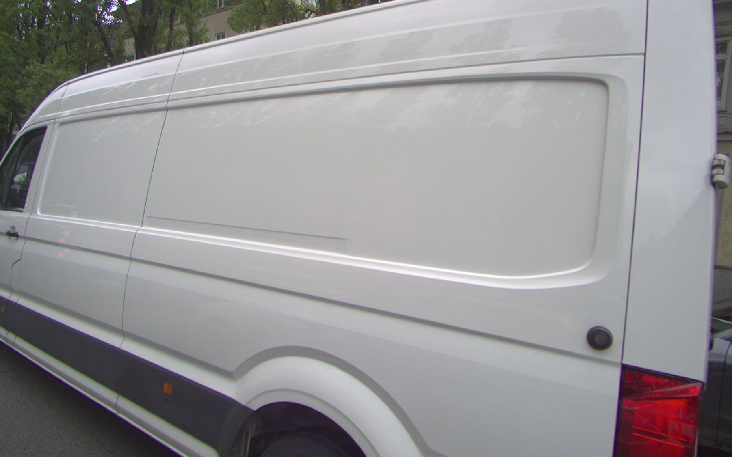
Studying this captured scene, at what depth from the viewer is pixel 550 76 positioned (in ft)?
3.58

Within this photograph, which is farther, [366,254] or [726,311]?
[366,254]

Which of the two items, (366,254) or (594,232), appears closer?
(594,232)

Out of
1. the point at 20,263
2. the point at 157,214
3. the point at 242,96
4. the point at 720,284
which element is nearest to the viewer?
the point at 720,284

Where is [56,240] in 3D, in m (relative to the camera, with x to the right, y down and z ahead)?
(-2.19, 0.08, 2.87)

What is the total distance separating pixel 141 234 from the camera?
2349 millimetres

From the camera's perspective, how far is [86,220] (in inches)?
107

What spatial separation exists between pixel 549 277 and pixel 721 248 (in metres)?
0.42

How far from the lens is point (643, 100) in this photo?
1.00m

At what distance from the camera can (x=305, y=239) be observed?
150 centimetres

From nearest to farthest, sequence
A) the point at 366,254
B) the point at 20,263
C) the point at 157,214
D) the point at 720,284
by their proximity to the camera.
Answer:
1. the point at 720,284
2. the point at 366,254
3. the point at 157,214
4. the point at 20,263

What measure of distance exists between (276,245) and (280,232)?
55 mm

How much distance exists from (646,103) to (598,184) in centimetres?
22

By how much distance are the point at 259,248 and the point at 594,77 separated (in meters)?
1.45

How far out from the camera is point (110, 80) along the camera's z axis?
2.95 m

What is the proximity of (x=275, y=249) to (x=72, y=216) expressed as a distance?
6.32ft

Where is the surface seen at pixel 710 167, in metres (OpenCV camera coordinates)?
(0.96, -0.16, 1.10)

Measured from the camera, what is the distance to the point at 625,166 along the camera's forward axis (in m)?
1.20

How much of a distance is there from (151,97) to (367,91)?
1.77 metres

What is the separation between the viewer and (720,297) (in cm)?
101

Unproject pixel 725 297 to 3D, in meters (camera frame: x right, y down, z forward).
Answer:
(0.96, 0.18, 1.04)

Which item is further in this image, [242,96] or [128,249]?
[128,249]

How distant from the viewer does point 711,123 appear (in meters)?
1.11
